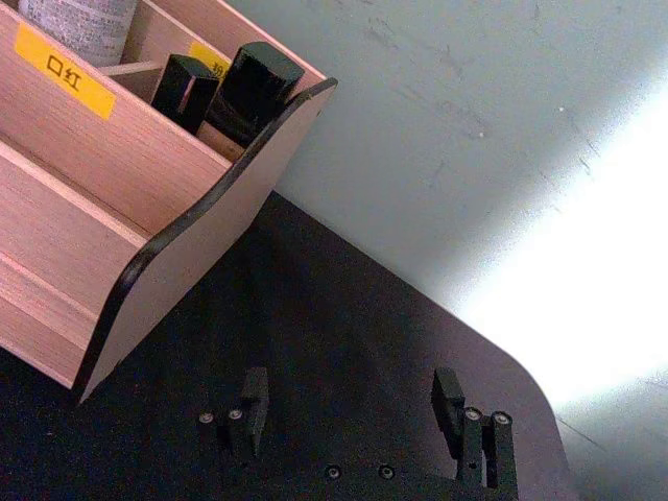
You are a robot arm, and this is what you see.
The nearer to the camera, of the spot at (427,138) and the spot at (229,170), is the spot at (229,170).
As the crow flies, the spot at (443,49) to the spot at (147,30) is 221 mm.
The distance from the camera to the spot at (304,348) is 280 mm.
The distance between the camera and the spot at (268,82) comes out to 185 mm.
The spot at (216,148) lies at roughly 207 mm from the camera.
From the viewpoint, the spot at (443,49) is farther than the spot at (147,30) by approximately 103 mm.
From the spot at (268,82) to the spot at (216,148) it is 44 mm.
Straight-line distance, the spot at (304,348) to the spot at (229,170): 146 mm.
